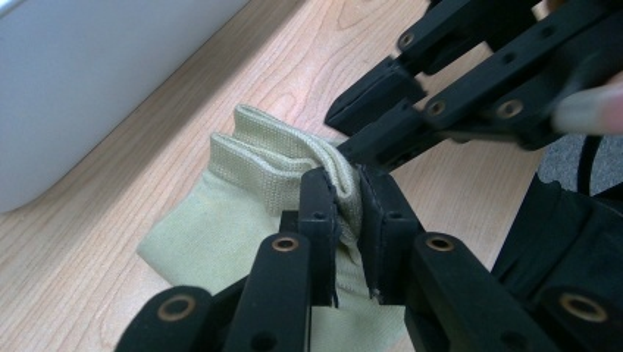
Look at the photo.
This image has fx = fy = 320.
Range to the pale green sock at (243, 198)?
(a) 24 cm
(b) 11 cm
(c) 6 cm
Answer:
(b) 11 cm
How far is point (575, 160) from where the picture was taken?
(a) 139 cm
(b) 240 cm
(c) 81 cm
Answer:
(c) 81 cm
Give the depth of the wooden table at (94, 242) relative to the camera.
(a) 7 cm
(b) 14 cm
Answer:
(b) 14 cm
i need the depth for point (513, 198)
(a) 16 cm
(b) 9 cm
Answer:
(a) 16 cm
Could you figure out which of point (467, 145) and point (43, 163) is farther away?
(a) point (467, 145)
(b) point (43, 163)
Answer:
(a) point (467, 145)
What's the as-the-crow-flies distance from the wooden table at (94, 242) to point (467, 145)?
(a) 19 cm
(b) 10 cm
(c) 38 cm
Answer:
(a) 19 cm
